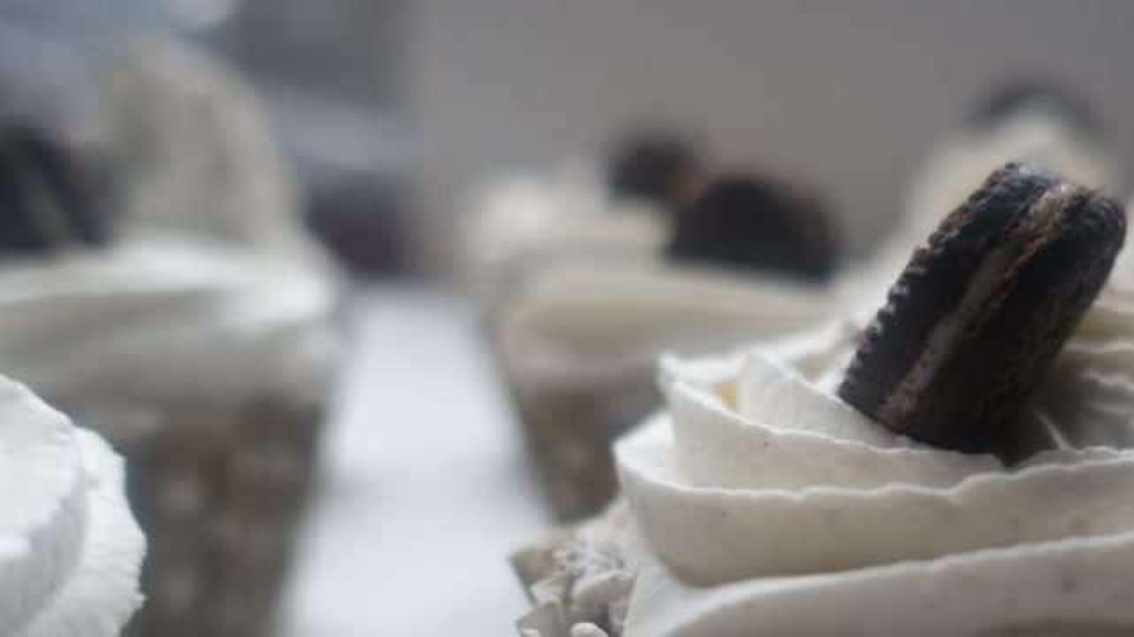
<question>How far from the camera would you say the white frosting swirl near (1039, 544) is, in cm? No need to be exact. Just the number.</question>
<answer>18</answer>
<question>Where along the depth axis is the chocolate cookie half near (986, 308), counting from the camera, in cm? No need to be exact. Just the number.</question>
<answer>18</answer>
